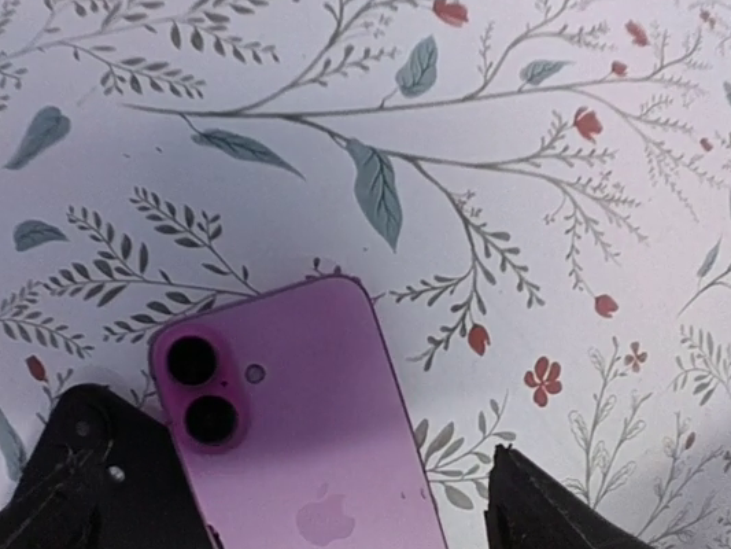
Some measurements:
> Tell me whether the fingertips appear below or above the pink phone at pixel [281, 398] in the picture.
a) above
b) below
b
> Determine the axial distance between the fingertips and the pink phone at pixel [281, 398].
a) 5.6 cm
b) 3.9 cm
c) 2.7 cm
b
